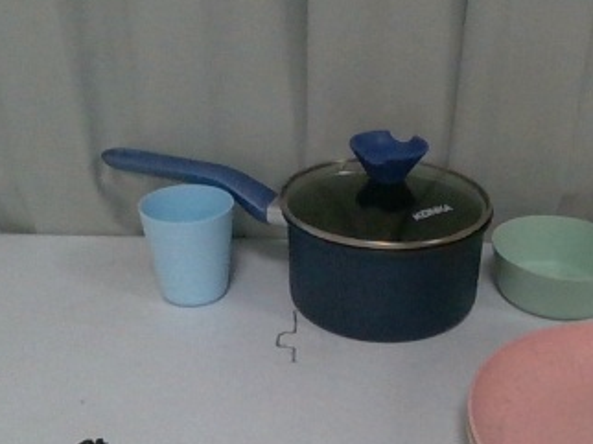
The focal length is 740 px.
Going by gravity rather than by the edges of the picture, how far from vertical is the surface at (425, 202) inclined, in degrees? 88
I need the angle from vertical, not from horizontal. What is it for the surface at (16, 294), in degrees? 90
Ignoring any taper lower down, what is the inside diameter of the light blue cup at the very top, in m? 0.068
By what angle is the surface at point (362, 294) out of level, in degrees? 85
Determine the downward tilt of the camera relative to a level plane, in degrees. 26
